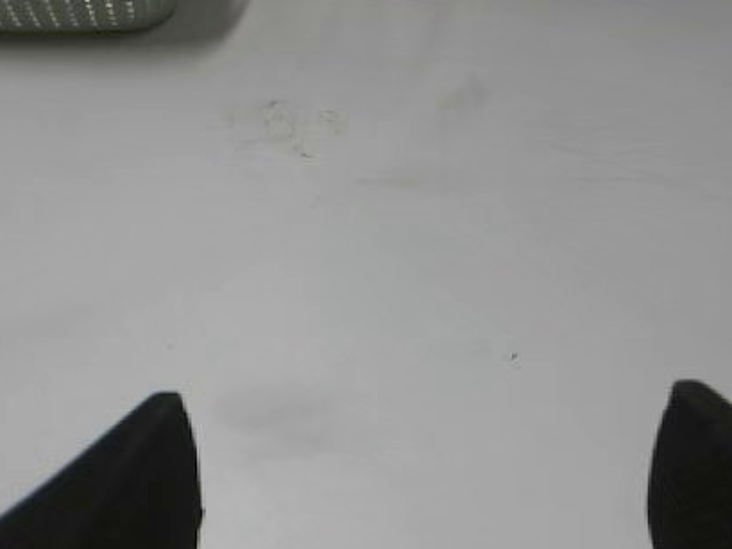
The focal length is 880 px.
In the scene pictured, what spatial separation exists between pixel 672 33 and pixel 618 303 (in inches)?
8.73

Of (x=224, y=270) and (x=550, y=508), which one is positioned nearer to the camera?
(x=550, y=508)

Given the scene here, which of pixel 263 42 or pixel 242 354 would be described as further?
pixel 263 42

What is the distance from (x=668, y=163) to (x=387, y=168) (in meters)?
0.151

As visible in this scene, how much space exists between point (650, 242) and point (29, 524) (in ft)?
1.255

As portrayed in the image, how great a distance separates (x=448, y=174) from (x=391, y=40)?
117mm

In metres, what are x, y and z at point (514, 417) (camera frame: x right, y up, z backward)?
(0.062, -0.060, -0.365)

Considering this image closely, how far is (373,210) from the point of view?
442 millimetres

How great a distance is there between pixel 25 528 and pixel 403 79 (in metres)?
0.444

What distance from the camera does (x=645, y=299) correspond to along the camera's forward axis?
40.4 cm

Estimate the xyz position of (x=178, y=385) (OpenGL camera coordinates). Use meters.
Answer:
(-0.079, -0.047, -0.379)

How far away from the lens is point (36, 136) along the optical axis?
47.7 centimetres

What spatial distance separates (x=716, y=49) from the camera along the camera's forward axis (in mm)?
524

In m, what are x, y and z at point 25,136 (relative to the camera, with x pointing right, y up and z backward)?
(-0.176, 0.072, -0.477)

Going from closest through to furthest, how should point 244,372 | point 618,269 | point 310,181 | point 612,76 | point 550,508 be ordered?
point 550,508 → point 244,372 → point 618,269 → point 310,181 → point 612,76

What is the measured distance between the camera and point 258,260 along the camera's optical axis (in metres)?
0.422

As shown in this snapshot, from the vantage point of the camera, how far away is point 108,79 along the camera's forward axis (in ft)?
1.662

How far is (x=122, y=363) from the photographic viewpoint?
0.386 metres

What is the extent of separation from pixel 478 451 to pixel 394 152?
18.0 centimetres

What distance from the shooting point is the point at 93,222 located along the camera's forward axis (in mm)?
438

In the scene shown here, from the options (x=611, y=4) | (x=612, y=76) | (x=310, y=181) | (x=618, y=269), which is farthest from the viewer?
(x=611, y=4)

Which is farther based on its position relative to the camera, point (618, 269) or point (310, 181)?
point (310, 181)

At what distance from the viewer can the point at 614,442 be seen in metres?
0.357
